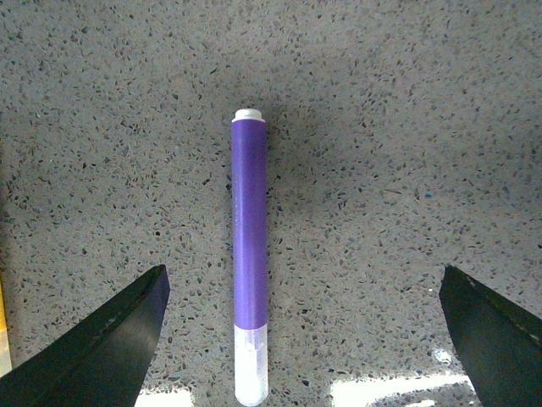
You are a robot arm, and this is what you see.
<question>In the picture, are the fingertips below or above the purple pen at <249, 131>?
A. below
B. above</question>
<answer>A. below</answer>
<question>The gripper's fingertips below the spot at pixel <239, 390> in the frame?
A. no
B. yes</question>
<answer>A. no</answer>
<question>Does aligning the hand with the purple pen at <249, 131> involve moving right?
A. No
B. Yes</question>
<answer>A. No</answer>
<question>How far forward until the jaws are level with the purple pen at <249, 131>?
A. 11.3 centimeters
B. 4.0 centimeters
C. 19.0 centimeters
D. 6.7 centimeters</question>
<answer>D. 6.7 centimeters</answer>
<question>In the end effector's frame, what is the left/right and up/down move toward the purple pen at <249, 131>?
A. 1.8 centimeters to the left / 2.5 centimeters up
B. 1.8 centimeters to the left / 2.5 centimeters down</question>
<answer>A. 1.8 centimeters to the left / 2.5 centimeters up</answer>
